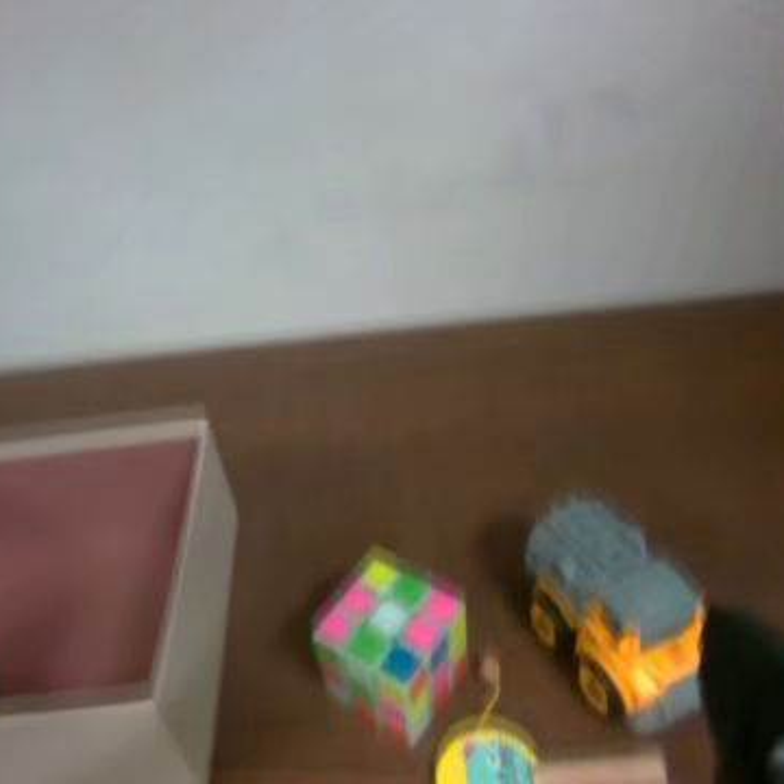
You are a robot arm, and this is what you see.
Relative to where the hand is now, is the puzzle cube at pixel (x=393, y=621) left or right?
Right
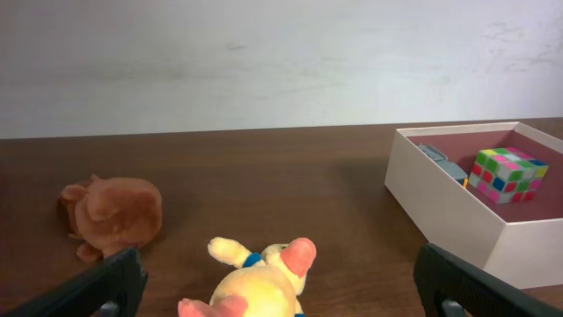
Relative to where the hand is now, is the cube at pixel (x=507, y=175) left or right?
Right
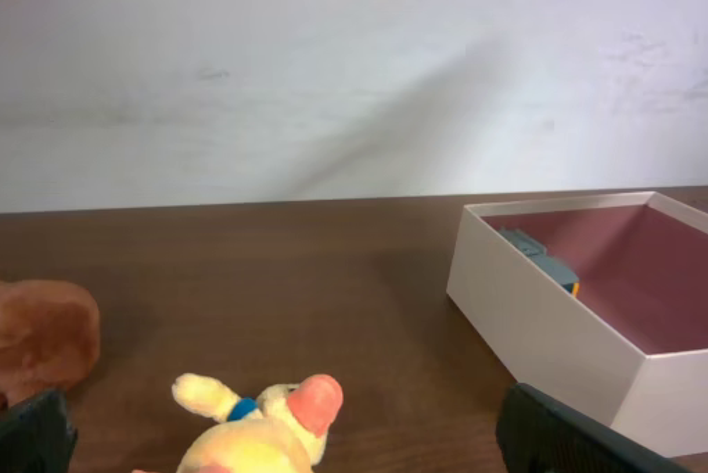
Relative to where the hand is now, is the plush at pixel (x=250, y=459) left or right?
Left
